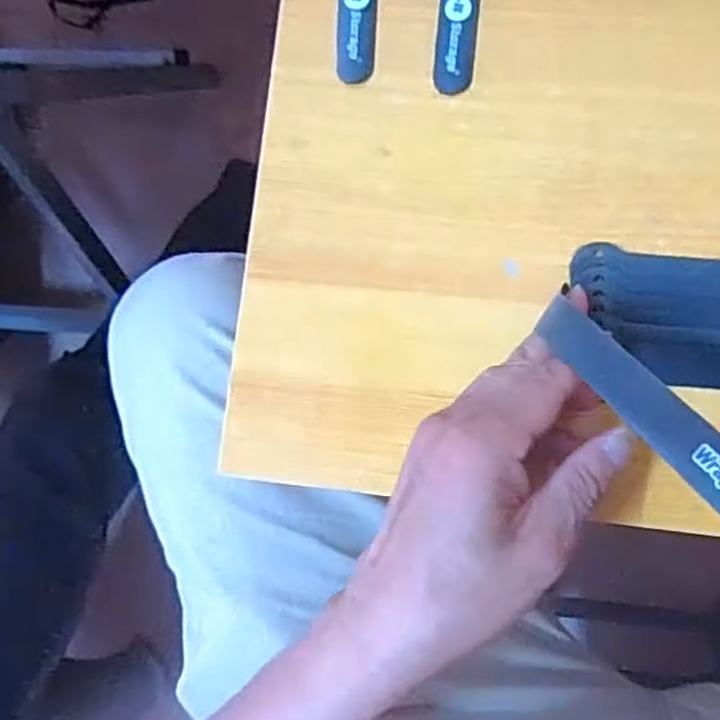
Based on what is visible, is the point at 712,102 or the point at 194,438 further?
the point at 194,438

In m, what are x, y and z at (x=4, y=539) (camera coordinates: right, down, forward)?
(-0.300, 0.162, 0.718)

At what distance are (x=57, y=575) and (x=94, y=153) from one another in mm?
632

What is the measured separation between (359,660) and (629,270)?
20.2 cm

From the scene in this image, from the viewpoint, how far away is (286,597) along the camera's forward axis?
1.307 ft

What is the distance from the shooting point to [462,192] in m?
0.35

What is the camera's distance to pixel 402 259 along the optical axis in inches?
13.88

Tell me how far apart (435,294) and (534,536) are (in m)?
0.14

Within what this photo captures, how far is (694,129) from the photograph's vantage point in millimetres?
309

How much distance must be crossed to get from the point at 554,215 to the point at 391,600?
0.622 ft

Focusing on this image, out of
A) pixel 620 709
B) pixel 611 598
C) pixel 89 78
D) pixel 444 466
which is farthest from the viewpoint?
pixel 89 78

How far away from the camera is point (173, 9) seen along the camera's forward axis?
43.65 inches

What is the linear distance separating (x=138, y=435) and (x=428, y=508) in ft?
0.75

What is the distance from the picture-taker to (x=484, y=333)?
1.104 ft

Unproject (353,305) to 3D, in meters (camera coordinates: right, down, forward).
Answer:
(0.001, -0.026, 0.358)

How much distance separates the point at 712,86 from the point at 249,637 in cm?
36.5

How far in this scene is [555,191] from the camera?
1.079 feet

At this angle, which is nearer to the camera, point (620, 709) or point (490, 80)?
point (490, 80)

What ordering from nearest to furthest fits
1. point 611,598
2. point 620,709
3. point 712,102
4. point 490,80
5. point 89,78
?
point 712,102, point 490,80, point 620,709, point 611,598, point 89,78

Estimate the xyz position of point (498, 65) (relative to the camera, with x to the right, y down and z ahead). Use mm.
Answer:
(71, -144, 347)

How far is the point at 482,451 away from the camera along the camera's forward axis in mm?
249

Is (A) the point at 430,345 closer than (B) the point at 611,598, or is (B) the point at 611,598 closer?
(A) the point at 430,345

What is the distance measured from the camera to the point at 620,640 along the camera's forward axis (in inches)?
16.52
